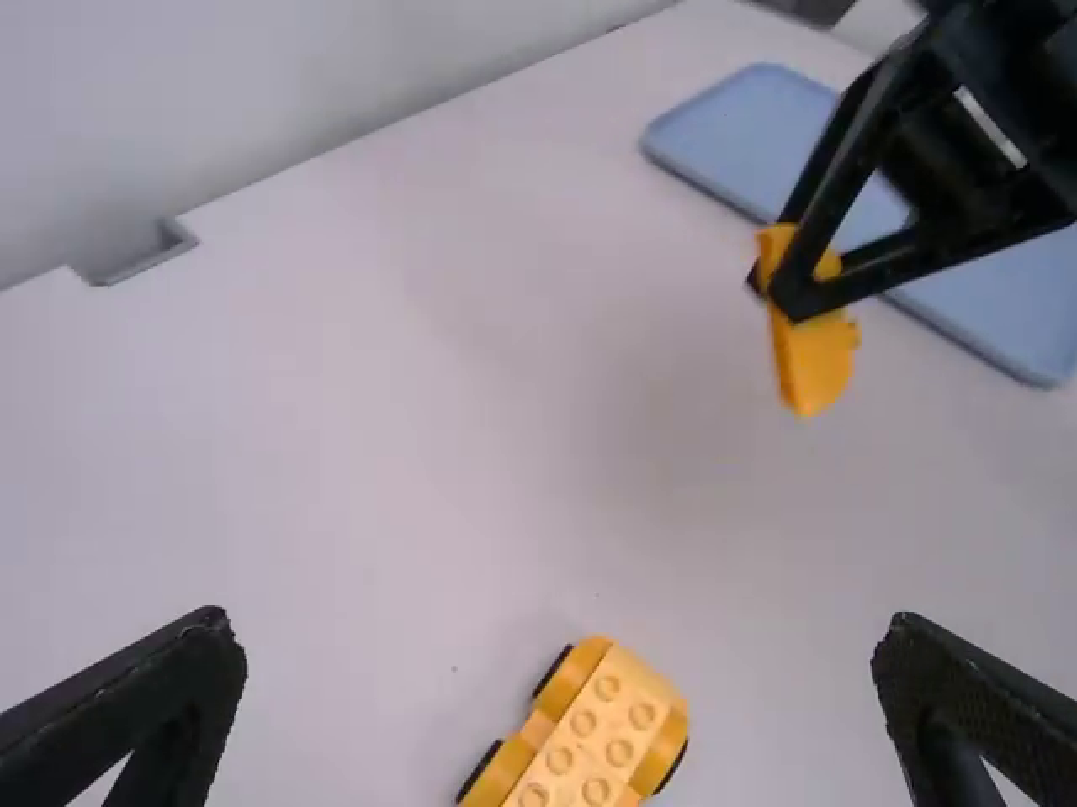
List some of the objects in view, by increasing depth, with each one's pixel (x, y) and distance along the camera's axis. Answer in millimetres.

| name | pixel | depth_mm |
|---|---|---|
| yellow toy car | [603, 727] | 241 |
| blue tray | [746, 140] | 601 |

